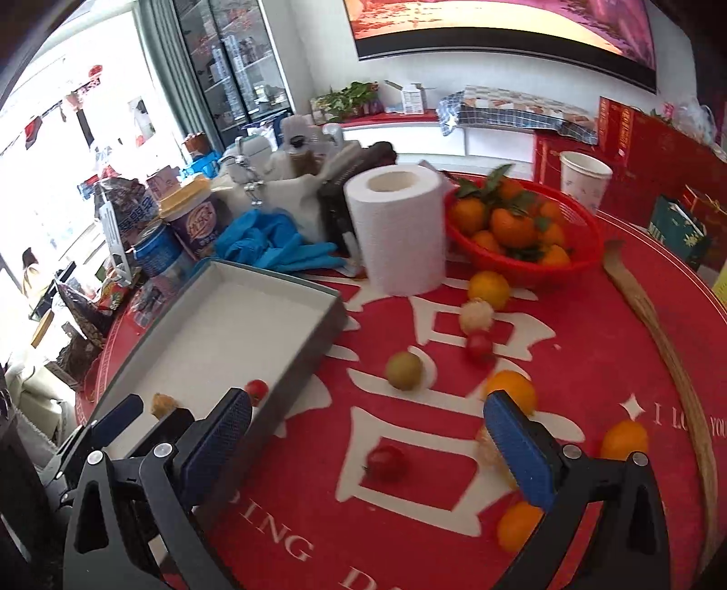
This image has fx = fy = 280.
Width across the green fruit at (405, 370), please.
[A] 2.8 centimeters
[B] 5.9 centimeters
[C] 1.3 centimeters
A
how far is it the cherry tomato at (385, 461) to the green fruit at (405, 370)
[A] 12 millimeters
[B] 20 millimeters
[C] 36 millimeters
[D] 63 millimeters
D
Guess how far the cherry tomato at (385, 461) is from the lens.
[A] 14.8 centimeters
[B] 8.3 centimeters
A
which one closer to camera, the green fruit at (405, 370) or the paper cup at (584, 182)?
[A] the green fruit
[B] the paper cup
A
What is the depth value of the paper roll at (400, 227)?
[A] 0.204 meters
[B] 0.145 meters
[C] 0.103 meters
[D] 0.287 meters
A
